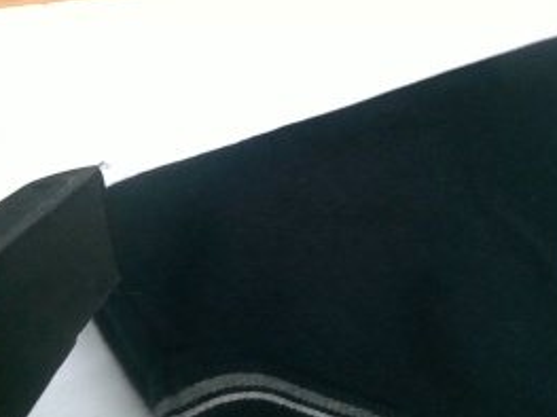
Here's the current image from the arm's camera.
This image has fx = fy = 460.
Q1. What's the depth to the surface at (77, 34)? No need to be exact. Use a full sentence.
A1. The depth of the surface at (77, 34) is 11 inches.

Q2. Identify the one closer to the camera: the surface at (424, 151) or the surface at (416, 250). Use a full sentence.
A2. Looking at the surface at (424, 151) and the surface at (416, 250), the camera sits closer to the surface at (416, 250).

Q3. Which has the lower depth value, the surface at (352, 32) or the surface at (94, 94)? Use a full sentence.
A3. The nearer to the camera, of the surface at (352, 32) and the surface at (94, 94), is the surface at (94, 94).

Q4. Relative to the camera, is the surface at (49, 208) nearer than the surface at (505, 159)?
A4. yes

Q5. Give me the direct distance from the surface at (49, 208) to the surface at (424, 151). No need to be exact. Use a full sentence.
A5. The real-world distance between the surface at (49, 208) and the surface at (424, 151) is approximately 8 inches.

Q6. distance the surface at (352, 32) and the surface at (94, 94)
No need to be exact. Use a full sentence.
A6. Going straight from the surface at (352, 32) to the surface at (94, 94) covers 7 inches.

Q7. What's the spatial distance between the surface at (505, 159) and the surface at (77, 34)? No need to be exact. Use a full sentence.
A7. The surface at (505, 159) and the surface at (77, 34) are 10 inches apart.

